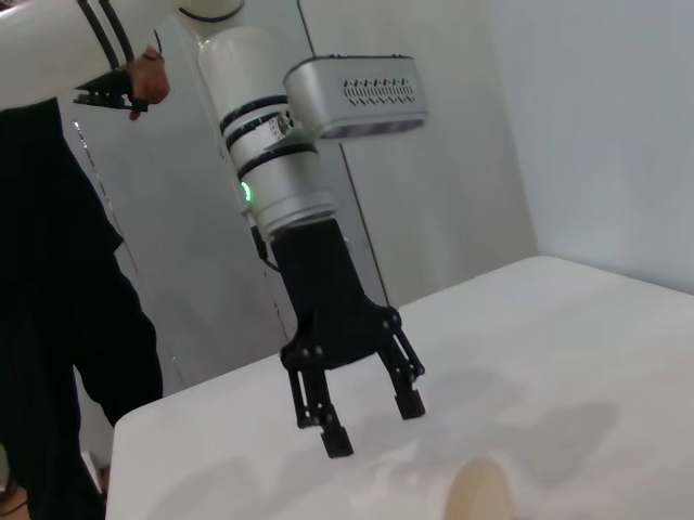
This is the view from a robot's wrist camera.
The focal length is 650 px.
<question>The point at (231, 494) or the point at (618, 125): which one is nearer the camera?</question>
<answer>the point at (231, 494)</answer>
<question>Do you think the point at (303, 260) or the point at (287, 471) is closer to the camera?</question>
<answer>the point at (303, 260)</answer>
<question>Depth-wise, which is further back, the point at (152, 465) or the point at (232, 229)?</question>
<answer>the point at (232, 229)</answer>
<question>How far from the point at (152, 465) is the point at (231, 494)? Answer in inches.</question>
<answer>about 5.0 inches</answer>
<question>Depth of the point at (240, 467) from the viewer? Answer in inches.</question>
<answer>about 23.2 inches</answer>
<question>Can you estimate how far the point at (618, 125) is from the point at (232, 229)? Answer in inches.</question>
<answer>about 60.6 inches</answer>
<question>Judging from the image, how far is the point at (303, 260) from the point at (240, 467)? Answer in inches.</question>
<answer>about 9.3 inches</answer>
